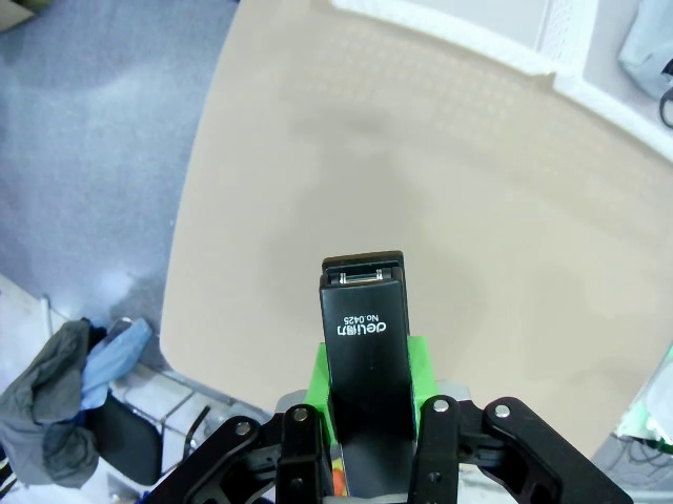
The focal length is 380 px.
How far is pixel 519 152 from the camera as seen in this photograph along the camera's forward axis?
1.027ft

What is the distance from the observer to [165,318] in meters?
0.414

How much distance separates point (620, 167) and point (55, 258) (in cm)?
212.1

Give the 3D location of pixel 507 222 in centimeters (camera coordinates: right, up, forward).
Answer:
(15.9, 3.3, 33.3)

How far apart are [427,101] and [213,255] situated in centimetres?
25.8

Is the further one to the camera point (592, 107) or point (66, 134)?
point (66, 134)

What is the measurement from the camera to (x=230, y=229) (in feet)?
1.219

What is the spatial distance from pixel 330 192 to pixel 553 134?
0.719 feet

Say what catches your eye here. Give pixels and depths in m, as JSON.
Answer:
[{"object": "black stapler", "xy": [365, 336], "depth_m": 0.122}]

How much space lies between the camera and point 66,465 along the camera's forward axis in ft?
3.691

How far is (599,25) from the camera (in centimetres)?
25.9

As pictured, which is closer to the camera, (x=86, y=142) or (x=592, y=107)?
(x=592, y=107)

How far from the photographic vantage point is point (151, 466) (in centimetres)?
123.4

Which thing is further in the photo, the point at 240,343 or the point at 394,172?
the point at 240,343

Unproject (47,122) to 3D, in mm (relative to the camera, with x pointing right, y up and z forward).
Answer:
(-1375, 644, 1354)

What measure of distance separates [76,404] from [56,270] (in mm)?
840

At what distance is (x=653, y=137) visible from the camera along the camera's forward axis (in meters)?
0.233

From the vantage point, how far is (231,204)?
14.32 inches
